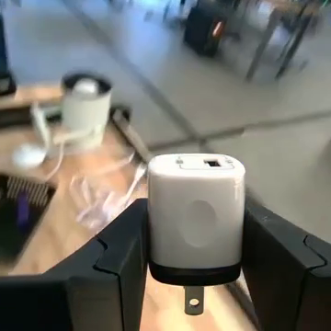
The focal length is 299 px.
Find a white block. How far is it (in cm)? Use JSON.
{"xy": [196, 213], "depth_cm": 8.1}
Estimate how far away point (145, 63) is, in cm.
308.0
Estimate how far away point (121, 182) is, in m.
0.654
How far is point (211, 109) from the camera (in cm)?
272.6
